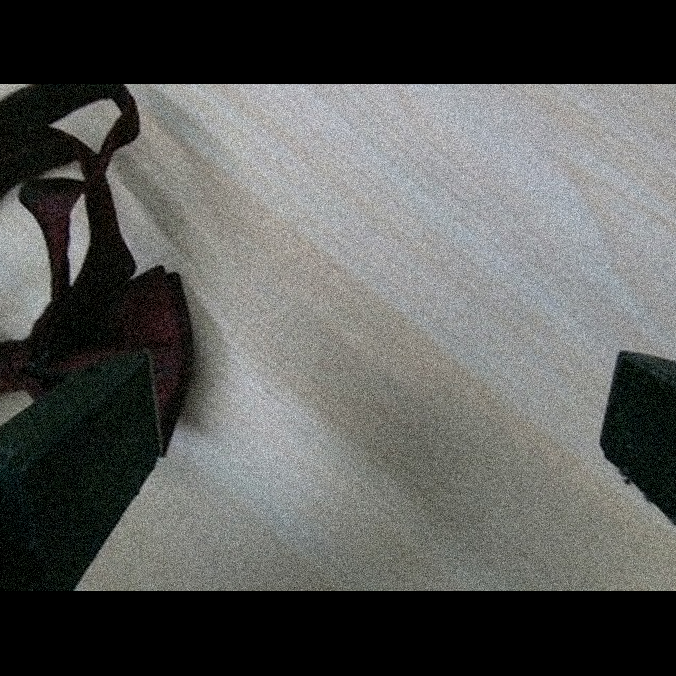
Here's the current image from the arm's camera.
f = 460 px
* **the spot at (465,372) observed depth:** 146 millimeters
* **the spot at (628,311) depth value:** 141 millimeters
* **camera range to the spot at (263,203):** 152 millimeters
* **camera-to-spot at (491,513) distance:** 146 millimeters
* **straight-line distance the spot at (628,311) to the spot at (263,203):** 121 millimeters
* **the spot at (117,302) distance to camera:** 147 millimeters
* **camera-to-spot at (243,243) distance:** 153 millimeters
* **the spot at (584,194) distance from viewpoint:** 142 millimeters
